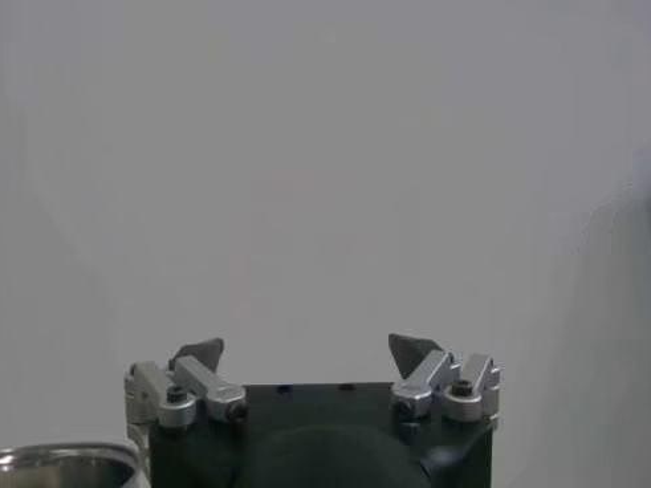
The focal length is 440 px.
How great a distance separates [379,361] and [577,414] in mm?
271

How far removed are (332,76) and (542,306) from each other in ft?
1.419

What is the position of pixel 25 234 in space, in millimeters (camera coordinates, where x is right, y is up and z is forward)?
(-429, 14, 593)

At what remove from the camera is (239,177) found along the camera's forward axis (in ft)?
1.983

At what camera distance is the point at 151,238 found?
0.593 m

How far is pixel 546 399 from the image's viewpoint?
594mm

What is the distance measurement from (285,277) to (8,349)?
1.325ft

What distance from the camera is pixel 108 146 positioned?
60.2 centimetres

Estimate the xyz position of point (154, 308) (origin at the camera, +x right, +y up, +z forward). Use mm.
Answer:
(-235, -88, 583)

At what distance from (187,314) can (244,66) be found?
1.175ft

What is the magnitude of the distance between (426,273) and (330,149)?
0.216 m

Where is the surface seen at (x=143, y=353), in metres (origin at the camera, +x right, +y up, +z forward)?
(-0.247, -0.148, 0.574)

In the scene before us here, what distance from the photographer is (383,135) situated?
623 millimetres

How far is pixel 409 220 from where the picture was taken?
24.04 inches

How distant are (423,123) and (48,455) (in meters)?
0.596

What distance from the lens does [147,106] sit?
1.998 feet

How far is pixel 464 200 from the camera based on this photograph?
62.0 cm

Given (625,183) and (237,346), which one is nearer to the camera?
(237,346)

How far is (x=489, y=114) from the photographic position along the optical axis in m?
0.637
